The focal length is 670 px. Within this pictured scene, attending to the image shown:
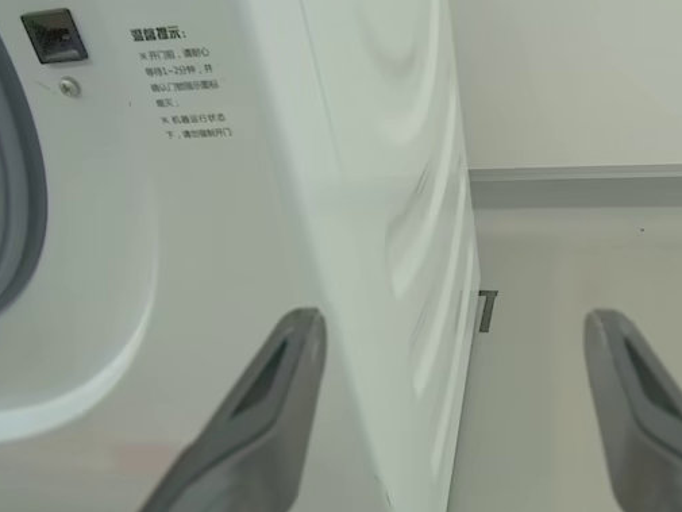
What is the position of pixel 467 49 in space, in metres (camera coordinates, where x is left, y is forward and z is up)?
(-0.162, 0.878, 0.271)

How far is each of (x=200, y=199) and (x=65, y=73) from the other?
77 millimetres

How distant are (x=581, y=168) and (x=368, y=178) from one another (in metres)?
0.631

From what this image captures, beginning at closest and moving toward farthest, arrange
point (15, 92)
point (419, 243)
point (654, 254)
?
1. point (15, 92)
2. point (419, 243)
3. point (654, 254)

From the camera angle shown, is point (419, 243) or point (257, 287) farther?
point (419, 243)

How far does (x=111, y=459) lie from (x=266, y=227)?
0.223m

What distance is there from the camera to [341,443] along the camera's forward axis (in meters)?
0.373

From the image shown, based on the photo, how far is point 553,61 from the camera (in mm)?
854

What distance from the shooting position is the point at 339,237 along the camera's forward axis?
12.93 inches

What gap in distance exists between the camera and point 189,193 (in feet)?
0.974

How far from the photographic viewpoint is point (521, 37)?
84.9 centimetres

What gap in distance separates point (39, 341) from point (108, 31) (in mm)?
216

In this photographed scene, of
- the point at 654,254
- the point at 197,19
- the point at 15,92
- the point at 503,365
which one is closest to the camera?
the point at 197,19

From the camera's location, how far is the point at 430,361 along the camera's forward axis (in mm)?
519

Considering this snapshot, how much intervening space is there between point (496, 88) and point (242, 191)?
2.237ft

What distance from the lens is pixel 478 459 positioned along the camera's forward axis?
624mm

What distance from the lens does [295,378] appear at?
0.311 ft

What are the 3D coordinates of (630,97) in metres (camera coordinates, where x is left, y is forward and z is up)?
(-0.374, 0.848, 0.210)

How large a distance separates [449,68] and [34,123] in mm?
447

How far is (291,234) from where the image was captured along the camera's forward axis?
29.8cm

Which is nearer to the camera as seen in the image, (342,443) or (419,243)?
(342,443)

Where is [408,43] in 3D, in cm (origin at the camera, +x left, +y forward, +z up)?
(-4.8, 49.7, 15.5)

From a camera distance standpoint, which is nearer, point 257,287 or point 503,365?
point 257,287
